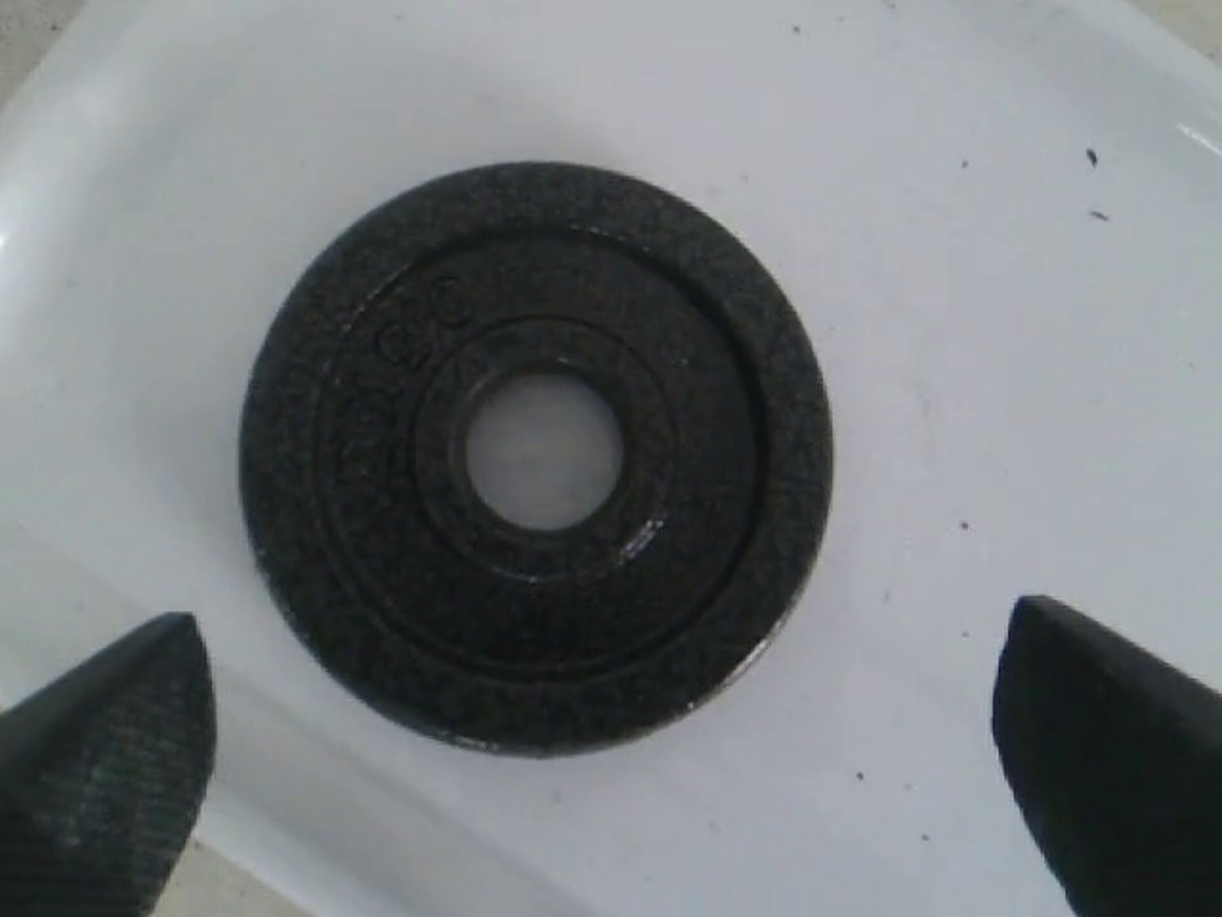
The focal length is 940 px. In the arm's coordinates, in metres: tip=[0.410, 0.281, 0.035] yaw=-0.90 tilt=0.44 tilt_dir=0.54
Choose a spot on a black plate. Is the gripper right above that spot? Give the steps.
Black plate: at (539, 453)
Spot straight below the gripper: (591, 640)
Error right in the image ≈ -0.008 m
Error up in the image ≈ 0.028 m
Image right, in the arm's axes = (cos(yaw), sin(yaw)) = (cos(-0.90), sin(-0.90)) = (0.622, -0.783)
Image up, in the arm's axes = (-sin(yaw), cos(yaw)) = (0.783, 0.622)
Move = error right * image right + error up * image up = -0.008 * (0.622, -0.783) + 0.028 * (0.783, 0.622) = (0.017, 0.024) m
New position = tip + move = (0.410, 0.281) + (0.017, 0.024) = (0.427, 0.305) m
Distance to move = sqrt(0.017^2 + 0.024^2) = 0.029 m
Lined up (within 0.02 m)? 0.029 >= 0.02, so no
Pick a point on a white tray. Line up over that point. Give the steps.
White tray: at (993, 287)
Spot straight below the gripper: (591, 640)
Error right in the image ≈ 0.071 m
Error up in the image ≈ 0.059 m
Image right, in the arm's axes = (cos(yaw), sin(yaw)) = (cos(-0.90), sin(-0.90)) = (0.622, -0.783)
Image up, in the arm's axes = (-sin(yaw), cos(yaw)) = (0.783, 0.622)
Move = error right * image right + error up * image up = 0.071 * (0.622, -0.783) + 0.059 * (0.783, 0.622) = (0.090, -0.019) m
New position = tip + move = (0.410, 0.281) + (0.090, -0.019) = (0.500, 0.262) m
Distance to move = sqrt(0.090^2 + (-0.019)^2) = 0.092 m
Lined up already (within 0.02 m)? 0.092 >= 0.02, so no
